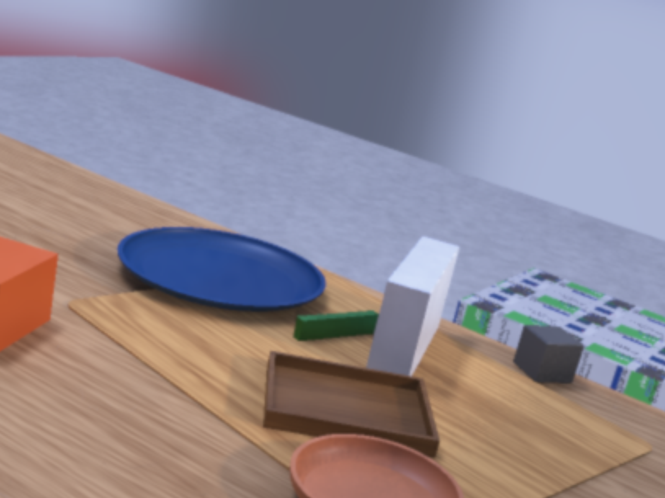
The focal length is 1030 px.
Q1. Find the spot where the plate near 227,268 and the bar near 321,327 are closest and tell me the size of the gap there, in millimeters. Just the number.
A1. 26

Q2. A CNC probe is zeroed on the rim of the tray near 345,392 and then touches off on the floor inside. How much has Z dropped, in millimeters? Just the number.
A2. 9

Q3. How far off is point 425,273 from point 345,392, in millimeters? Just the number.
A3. 120

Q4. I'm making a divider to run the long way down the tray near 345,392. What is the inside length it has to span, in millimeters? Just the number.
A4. 107

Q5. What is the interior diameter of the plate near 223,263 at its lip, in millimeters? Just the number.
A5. 174

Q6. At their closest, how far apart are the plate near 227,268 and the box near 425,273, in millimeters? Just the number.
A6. 66

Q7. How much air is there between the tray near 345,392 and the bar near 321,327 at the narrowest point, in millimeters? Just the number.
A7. 57

